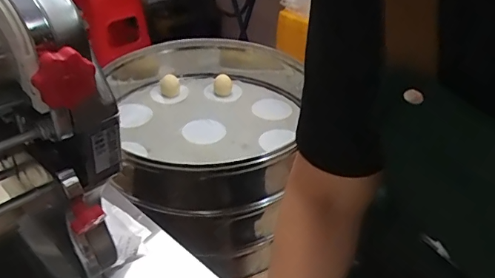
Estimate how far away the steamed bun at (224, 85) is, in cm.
109.3
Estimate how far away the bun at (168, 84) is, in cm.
109.3
